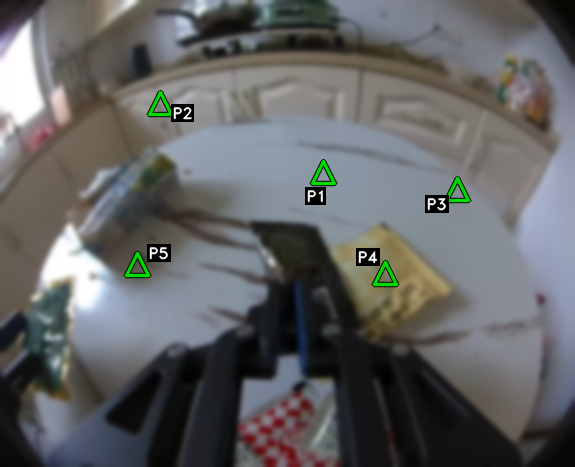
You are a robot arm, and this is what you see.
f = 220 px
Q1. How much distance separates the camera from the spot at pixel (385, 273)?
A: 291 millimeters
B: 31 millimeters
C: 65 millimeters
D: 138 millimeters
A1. D

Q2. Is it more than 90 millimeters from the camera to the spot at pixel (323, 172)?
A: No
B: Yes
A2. B

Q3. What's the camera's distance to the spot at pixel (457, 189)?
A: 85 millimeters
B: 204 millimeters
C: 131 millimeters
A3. B

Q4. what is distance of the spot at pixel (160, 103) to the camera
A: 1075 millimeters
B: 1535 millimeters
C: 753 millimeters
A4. C

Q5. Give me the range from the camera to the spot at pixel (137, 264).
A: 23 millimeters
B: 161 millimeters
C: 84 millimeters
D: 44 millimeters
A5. B

